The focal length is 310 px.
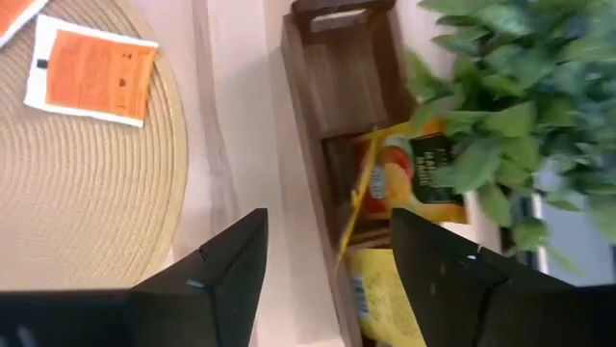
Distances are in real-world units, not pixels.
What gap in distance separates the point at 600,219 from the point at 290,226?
0.619ft

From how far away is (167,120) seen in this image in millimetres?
239

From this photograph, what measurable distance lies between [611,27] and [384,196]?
0.471ft

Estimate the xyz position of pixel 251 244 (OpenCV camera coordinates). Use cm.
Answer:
(-1.4, 1.8, 7.9)

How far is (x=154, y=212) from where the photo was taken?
23.8 centimetres

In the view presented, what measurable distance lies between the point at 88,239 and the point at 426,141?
252 mm

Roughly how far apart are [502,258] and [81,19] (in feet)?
0.978

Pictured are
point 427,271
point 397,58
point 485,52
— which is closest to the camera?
point 427,271

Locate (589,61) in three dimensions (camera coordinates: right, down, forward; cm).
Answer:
(11.9, -4.6, 12.9)

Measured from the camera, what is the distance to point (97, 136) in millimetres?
233

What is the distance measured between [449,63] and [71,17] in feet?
0.986

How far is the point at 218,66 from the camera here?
0.803ft

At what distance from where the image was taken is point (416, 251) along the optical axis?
0.089 m

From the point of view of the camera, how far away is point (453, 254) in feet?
0.236

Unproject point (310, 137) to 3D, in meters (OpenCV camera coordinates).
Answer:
(0.003, -0.023, 0.205)

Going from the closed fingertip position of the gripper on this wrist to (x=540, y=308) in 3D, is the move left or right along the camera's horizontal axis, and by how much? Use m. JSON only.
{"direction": "right", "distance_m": 0.027}

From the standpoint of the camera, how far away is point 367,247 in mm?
209

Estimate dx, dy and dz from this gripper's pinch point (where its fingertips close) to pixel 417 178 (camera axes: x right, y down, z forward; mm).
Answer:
(62, -14, 93)

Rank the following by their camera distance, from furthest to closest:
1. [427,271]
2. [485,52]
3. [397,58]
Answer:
[397,58] → [485,52] → [427,271]

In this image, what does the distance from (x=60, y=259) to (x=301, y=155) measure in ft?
0.650

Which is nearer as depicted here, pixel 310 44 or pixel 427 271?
pixel 427 271

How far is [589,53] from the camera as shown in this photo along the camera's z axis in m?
0.125

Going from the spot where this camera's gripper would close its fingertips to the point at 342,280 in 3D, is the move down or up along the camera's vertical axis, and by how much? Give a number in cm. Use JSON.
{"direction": "down", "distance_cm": 5.4}

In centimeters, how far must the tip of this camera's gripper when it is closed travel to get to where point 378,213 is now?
13.4

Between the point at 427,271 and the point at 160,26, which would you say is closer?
the point at 427,271

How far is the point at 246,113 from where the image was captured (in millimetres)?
248

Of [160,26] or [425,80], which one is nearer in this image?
[425,80]
